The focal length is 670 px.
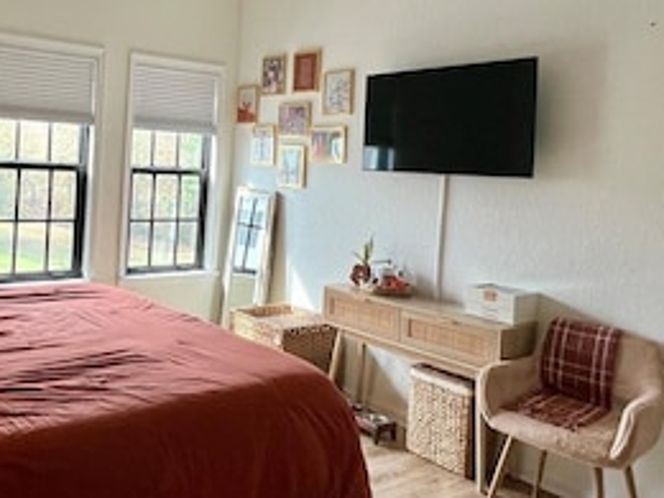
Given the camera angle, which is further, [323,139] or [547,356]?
[323,139]

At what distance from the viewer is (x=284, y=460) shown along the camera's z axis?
2.11m

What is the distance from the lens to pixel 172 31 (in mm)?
4297

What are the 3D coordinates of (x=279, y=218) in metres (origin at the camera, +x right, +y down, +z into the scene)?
(-0.39, -0.22, 4.60)

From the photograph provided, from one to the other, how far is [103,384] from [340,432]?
777 mm

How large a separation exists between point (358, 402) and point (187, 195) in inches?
68.6

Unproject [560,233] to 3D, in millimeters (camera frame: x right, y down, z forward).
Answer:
(961, -103, 3445)

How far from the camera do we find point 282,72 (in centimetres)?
448

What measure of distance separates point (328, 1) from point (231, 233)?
5.65 feet

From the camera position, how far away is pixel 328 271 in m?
4.36

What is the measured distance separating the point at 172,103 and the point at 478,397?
2.61 meters

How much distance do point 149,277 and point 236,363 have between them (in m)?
2.37

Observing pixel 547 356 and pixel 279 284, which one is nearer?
pixel 547 356

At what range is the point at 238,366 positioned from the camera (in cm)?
223

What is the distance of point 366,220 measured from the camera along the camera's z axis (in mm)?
4142

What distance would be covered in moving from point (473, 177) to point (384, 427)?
4.56 feet

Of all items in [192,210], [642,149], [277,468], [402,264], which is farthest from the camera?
[192,210]

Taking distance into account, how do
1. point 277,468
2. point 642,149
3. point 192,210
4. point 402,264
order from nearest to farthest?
1. point 277,468
2. point 642,149
3. point 402,264
4. point 192,210

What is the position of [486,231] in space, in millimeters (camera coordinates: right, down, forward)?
(700, -119, 3674)

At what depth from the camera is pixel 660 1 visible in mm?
3104

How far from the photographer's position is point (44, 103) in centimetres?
368

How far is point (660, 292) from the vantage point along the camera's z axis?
10.6 feet
